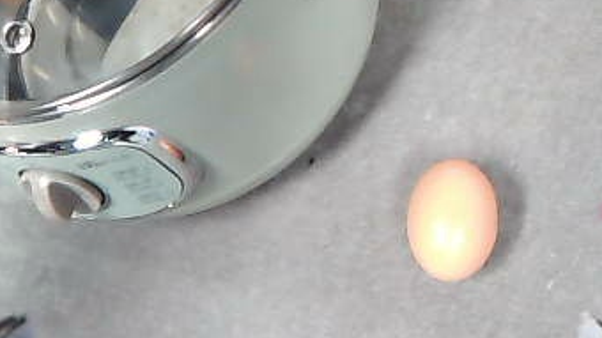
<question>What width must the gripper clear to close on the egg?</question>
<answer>~0.043 metres.</answer>
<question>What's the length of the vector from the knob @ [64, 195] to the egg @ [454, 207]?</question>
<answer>~0.181 metres.</answer>
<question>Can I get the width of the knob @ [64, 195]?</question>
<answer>~0.033 metres.</answer>
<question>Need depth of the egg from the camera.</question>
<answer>~0.367 metres.</answer>
